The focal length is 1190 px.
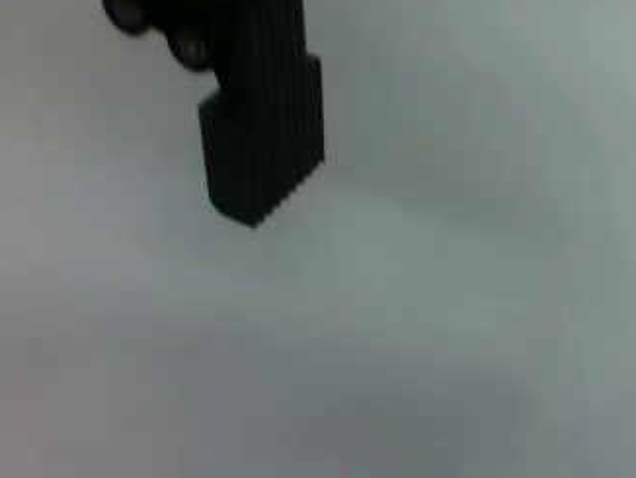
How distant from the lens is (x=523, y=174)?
21.4 centimetres

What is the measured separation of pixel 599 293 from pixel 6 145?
0.109 m

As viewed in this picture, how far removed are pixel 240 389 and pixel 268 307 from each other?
0.049ft

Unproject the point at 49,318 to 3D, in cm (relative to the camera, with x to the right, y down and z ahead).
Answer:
(-4.6, 1.4, 21.0)

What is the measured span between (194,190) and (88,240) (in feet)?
0.067

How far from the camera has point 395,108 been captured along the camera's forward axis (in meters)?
0.218

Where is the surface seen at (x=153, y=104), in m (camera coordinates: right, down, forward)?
(-0.030, -0.025, 0.219)

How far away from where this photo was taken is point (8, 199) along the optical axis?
21.5cm

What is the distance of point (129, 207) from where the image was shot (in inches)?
8.44

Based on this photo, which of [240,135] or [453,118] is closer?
[240,135]

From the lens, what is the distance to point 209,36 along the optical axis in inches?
5.99

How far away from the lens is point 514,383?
0.671ft

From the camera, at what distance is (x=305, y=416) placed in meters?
0.204

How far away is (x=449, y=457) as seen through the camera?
20.2cm

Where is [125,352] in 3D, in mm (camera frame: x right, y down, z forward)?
(-33, 20, 208)

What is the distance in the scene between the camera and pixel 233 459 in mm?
203

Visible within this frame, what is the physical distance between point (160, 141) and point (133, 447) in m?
0.055

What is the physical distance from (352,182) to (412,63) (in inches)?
1.02

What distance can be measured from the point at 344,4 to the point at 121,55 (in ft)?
0.139

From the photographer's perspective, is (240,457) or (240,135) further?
(240,457)
